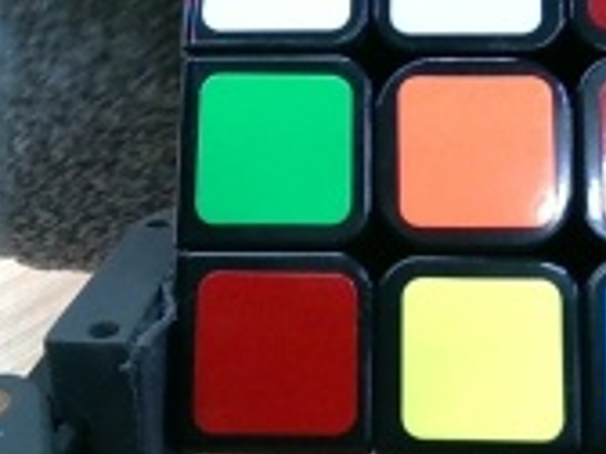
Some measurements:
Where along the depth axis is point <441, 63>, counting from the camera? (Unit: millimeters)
84 mm.

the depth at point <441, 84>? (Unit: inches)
3.3 in.

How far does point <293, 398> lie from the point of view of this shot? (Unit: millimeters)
83 mm.

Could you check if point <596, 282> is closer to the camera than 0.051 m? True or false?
False.

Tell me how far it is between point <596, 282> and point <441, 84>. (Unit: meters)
0.027 m.

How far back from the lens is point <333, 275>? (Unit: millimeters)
83 mm.

